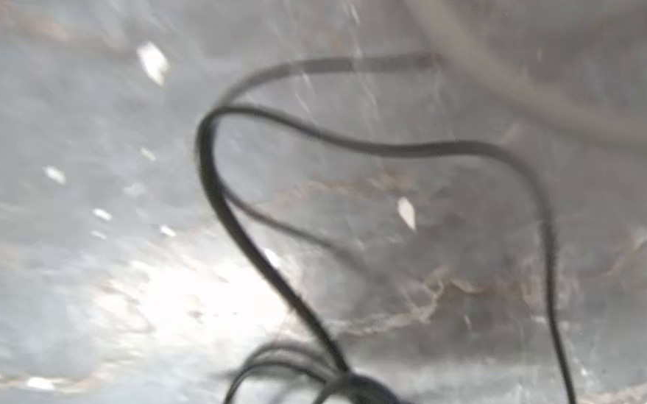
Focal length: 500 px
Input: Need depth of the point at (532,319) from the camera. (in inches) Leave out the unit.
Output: 4.3
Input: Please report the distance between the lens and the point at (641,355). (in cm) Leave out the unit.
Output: 10.7
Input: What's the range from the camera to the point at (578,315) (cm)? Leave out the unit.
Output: 10.7
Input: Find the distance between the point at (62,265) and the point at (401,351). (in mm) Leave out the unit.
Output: 78
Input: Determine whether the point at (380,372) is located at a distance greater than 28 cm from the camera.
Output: No.
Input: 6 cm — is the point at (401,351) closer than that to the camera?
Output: No.
